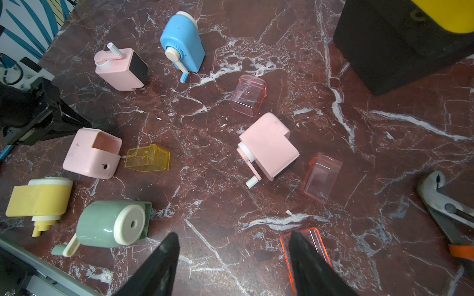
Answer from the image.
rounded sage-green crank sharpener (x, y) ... [110, 225]
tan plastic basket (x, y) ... Not in frame
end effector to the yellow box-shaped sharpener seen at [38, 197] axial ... 15.9 cm
